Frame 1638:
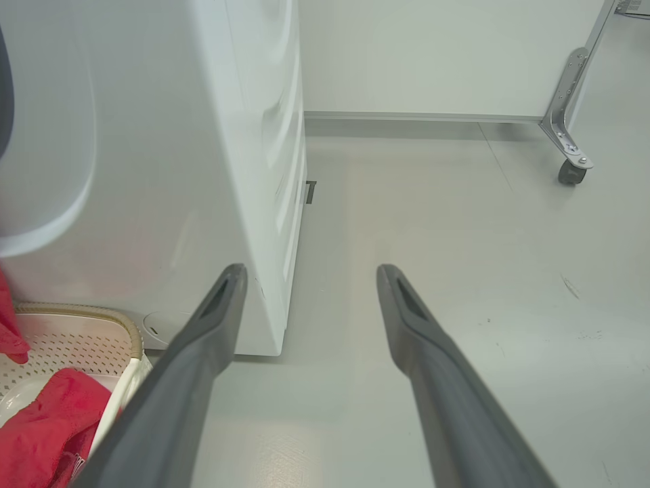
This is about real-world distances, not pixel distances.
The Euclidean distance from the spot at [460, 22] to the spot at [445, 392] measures 787 mm.
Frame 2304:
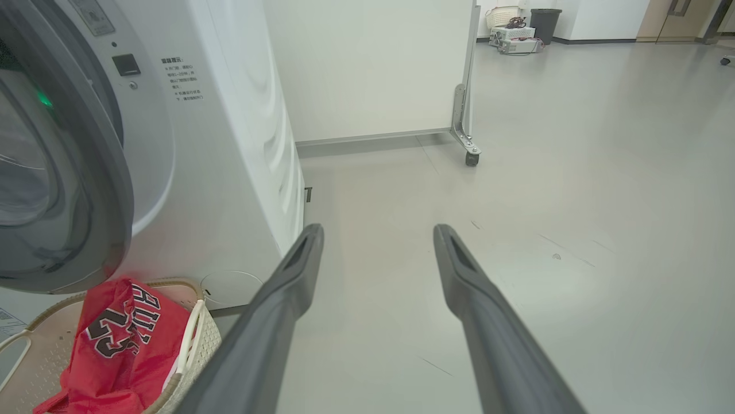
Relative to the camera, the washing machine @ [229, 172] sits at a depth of 365 mm.
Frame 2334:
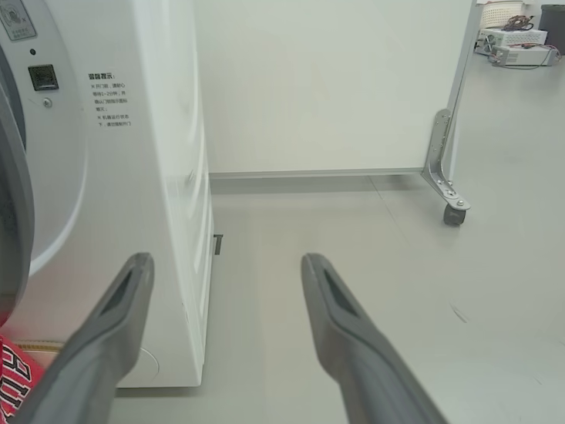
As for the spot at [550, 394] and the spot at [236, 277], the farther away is the spot at [236, 277].
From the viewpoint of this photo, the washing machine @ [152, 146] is 321 mm away.
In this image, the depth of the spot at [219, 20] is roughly 803 mm.
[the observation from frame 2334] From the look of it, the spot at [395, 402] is 66 mm from the camera.
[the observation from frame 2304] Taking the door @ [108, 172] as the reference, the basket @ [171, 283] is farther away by 220 mm.
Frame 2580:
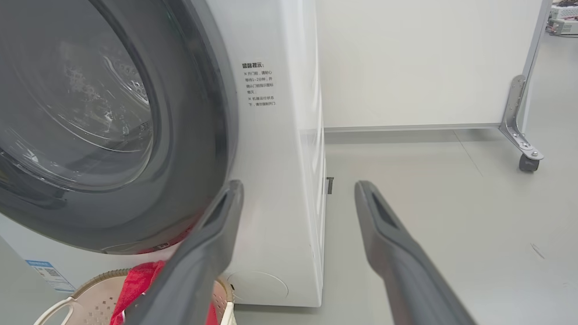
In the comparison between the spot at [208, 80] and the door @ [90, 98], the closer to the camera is the spot at [208, 80].
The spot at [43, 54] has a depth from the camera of 340 mm.
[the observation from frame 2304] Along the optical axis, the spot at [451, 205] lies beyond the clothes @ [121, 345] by 396 mm.
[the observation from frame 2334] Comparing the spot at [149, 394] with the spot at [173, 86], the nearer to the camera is the spot at [173, 86].
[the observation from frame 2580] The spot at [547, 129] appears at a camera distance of 962 mm.
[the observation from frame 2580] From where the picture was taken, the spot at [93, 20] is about 298 mm away.
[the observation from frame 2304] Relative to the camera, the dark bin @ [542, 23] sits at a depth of 2388 mm.
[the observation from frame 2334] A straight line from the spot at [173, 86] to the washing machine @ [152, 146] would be 115 mm long.
